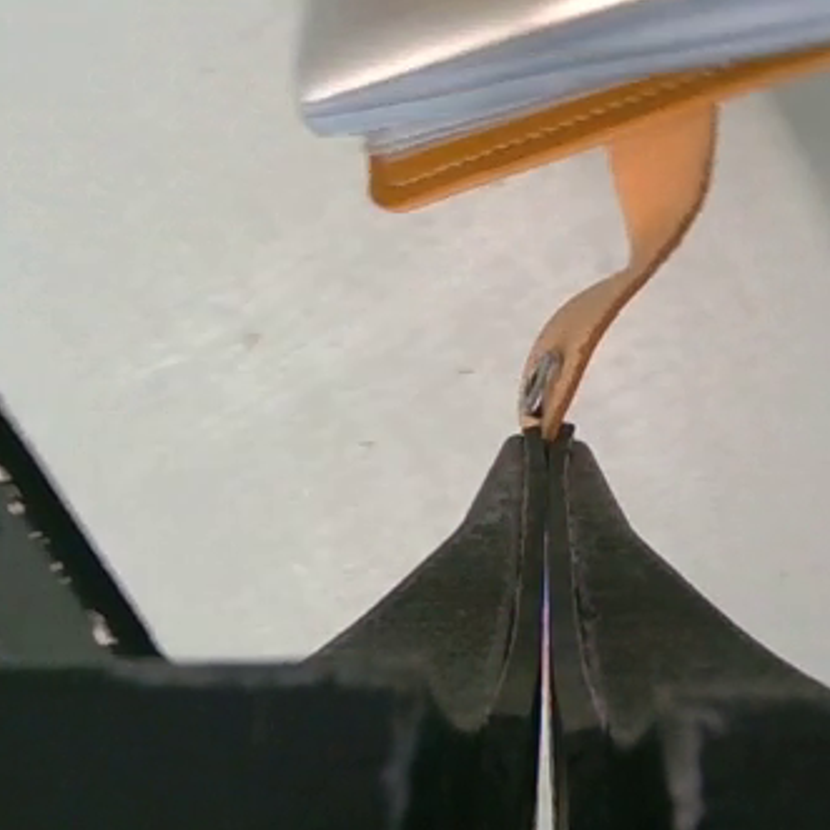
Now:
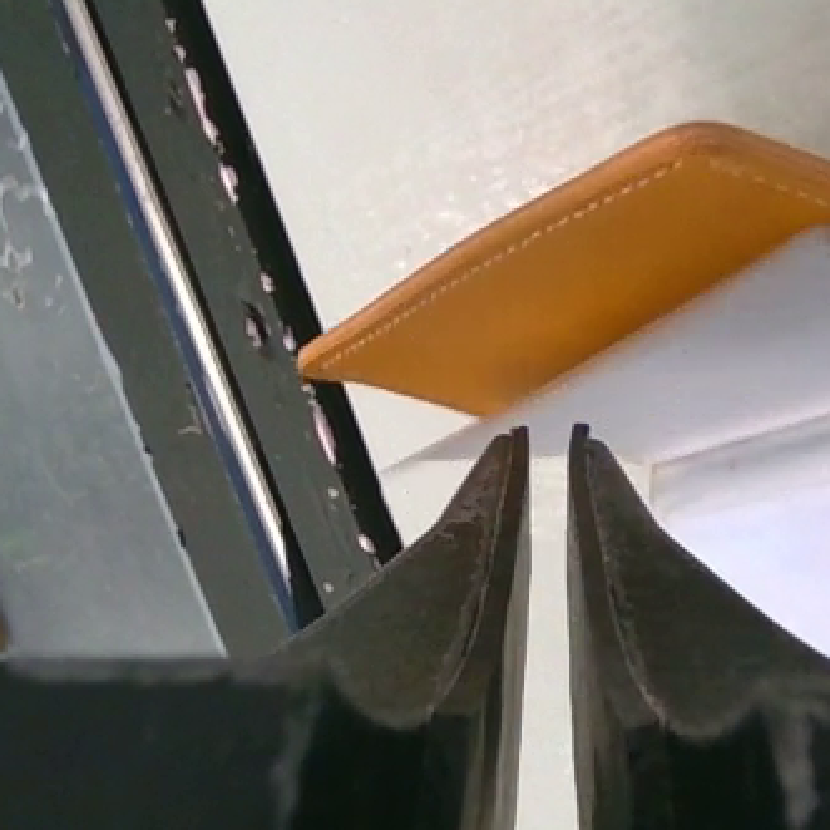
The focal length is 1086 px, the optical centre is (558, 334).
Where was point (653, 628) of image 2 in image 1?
on the gripper
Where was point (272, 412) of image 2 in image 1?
out of view
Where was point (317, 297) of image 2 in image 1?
out of view
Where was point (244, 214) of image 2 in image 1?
out of view
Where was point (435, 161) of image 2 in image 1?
out of view
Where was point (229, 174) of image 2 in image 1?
out of view
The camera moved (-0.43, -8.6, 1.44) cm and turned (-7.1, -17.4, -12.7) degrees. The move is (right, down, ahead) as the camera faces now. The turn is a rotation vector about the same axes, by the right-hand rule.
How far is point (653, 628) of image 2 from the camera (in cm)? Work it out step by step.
In image 1: it moves with the camera, so can't triangulate
Estimated depth ≈ 8.2 cm
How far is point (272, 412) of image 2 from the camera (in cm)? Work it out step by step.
In image 1: out of view, so can't triangulate
Estimated depth ≈ 33.2 cm
